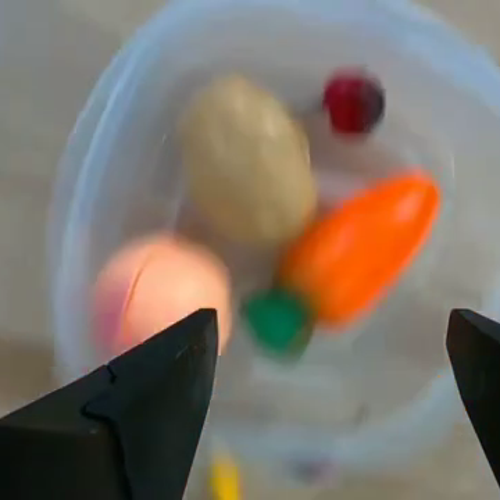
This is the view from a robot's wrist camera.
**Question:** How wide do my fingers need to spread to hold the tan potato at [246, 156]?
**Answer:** 1.8 inches

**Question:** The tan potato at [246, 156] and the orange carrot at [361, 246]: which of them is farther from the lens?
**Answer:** the orange carrot

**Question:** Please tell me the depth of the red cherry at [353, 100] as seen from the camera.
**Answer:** 6.3 inches

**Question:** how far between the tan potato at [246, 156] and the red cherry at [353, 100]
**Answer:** 1.9 inches

